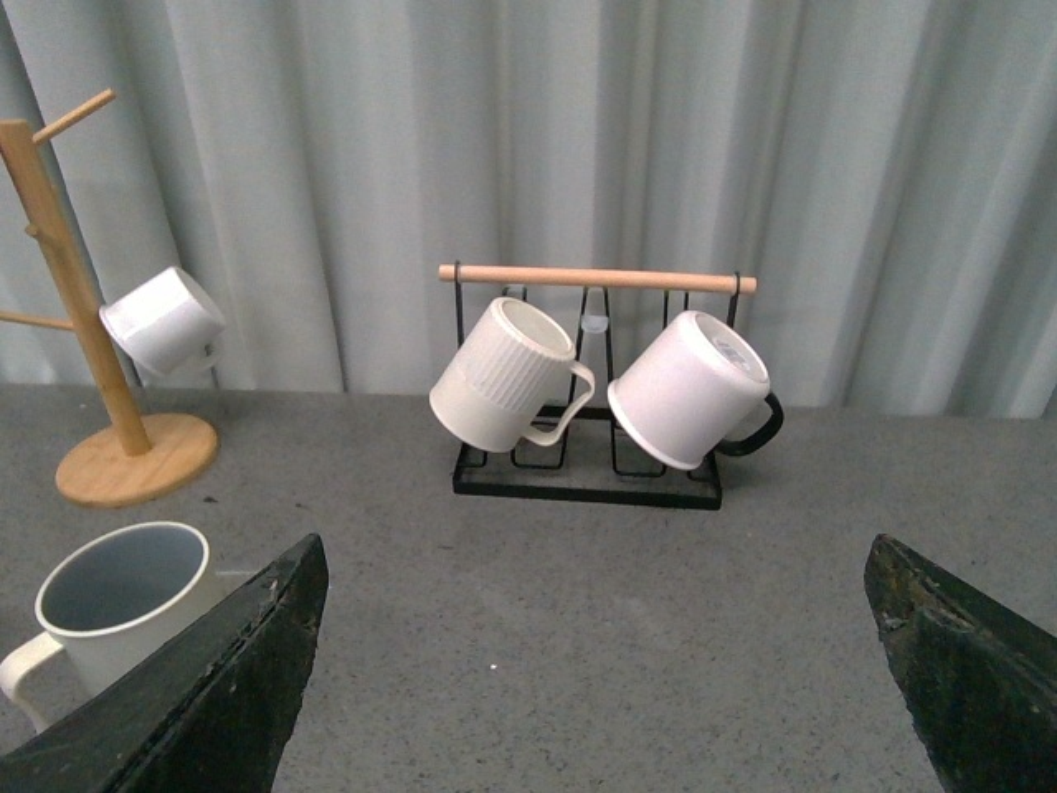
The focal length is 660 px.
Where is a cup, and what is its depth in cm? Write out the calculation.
Position in the image: (516, 356)
Edges: (473, 444), (557, 326)
Size in pixels = √((557 - 473)² + (444 - 326)²) = 145 px
Real size ≈ 11.2 cm
Depth = focal length × real size / size in pixels = 660 × 11.2 / 145 = 51.0 cm
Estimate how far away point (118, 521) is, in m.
0.53
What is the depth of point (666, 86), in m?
0.57
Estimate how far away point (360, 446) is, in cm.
61.4
